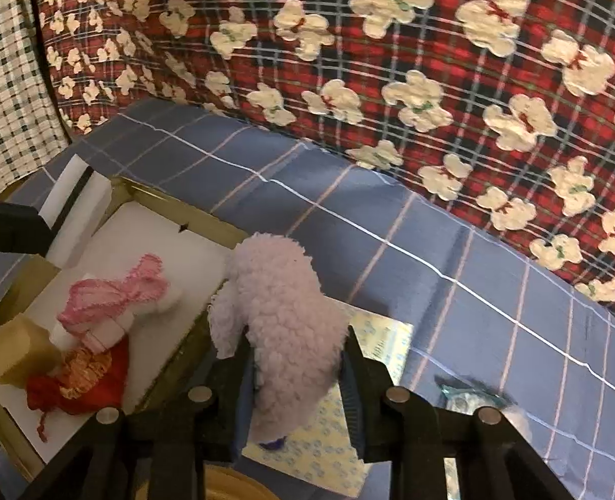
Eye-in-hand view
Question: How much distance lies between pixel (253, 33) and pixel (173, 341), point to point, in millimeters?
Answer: The distance is about 353 mm.

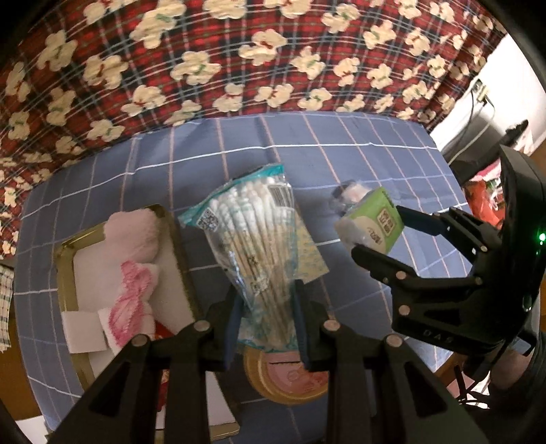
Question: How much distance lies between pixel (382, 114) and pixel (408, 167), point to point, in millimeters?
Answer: The distance is about 186 mm.

